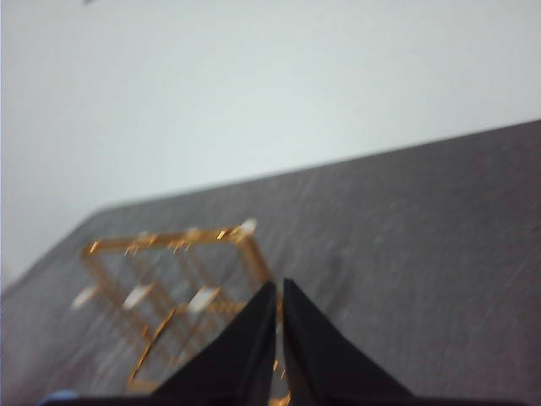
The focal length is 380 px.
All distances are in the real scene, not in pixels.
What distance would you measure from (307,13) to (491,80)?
13.34 inches

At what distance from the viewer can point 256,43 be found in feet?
2.40

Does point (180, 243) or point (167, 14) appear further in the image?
point (167, 14)

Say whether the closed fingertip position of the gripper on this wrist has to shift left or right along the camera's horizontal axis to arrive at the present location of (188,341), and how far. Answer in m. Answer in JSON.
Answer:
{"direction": "left", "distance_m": 0.119}

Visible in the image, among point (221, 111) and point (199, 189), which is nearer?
point (221, 111)

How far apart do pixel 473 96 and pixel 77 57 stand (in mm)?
818

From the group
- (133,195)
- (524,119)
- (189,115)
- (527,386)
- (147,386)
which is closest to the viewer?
(527,386)

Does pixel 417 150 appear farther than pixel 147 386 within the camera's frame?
Yes

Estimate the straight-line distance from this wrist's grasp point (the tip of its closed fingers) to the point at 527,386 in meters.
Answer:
0.31

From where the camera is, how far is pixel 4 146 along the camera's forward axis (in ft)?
3.41

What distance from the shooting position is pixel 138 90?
0.85 meters

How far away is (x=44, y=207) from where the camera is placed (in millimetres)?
1128

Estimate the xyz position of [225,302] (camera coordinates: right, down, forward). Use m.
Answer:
(-0.074, 0.144, 0.544)

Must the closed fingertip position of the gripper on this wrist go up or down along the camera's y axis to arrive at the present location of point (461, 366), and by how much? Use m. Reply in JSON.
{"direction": "down", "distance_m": 0.121}

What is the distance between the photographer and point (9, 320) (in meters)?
0.74

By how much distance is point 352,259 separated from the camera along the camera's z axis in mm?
525

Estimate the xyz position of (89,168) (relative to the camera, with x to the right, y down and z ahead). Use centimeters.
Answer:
(-49.7, -8.7, 101.2)

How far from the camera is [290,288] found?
113 millimetres

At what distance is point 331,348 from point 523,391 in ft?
1.07

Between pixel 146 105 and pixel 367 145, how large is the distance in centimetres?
49.9

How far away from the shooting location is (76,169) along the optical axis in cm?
102.5

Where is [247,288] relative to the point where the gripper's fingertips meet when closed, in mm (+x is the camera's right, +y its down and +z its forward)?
(-45, 96, 432)

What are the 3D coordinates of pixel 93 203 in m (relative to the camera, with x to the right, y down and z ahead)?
(-0.517, 0.005, 1.076)

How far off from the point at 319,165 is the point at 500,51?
1.231ft

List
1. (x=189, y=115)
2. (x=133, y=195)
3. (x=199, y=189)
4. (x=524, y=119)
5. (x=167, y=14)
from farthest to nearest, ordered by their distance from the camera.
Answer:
1. (x=133, y=195)
2. (x=199, y=189)
3. (x=189, y=115)
4. (x=167, y=14)
5. (x=524, y=119)

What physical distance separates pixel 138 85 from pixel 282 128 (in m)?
0.34

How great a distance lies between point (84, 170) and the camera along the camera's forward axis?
40.17 inches
